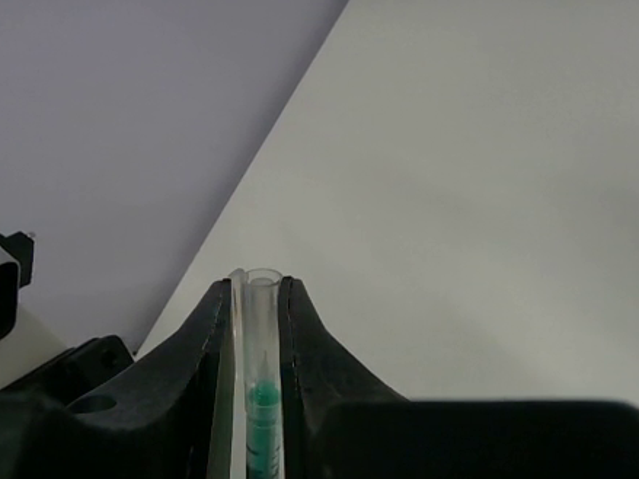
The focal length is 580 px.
Which one is more in the foreground, the point at 476,251 or the point at 502,392?
=> point at 502,392
Can you tell me whether the point at 240,3 or the point at 427,388 is closer to the camera?
=> point at 427,388
What's the as-the-crow-flies distance from the point at 259,213 to the point at 502,392 (centimeters)? Roughly is fine. Number only.
=> 35
